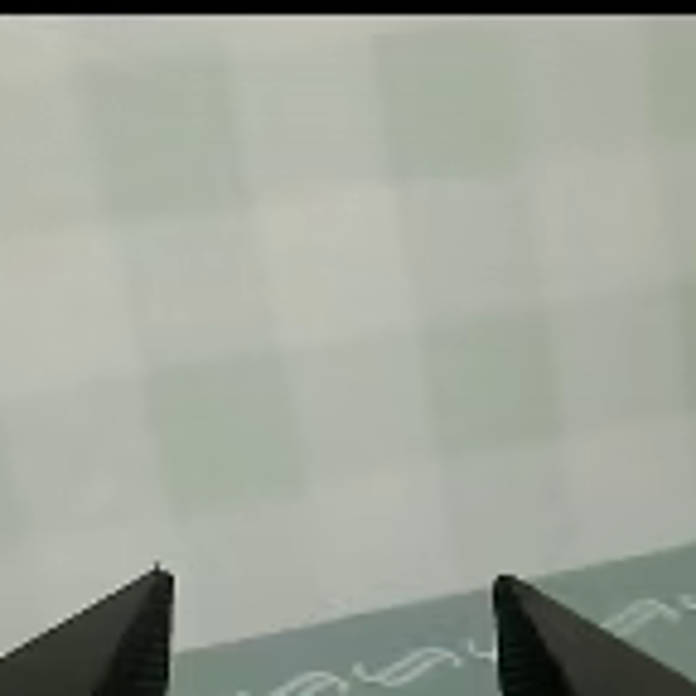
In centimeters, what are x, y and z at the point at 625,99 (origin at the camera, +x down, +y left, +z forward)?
(-6.9, -7.8, 33.0)

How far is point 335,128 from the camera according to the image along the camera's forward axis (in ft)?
1.04

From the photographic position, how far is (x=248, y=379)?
1.042 feet

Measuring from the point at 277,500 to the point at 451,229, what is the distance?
8.9 cm

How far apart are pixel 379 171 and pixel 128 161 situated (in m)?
0.07

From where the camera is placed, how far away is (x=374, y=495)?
1.071ft

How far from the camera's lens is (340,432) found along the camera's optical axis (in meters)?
0.32

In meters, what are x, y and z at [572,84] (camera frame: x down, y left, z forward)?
(-0.073, -0.062, 0.327)

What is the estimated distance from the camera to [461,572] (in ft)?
1.09

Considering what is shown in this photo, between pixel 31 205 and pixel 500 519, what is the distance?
0.510 ft

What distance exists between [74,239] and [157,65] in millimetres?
50

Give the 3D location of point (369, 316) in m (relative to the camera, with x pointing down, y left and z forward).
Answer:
(-0.009, -0.006, 0.322)

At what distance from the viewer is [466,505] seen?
33.1 cm

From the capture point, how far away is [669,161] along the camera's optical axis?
0.33 meters

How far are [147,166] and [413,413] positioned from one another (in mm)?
98

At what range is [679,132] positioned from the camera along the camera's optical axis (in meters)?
0.33

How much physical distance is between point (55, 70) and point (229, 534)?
0.13 metres

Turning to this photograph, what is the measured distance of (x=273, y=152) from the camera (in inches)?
12.35
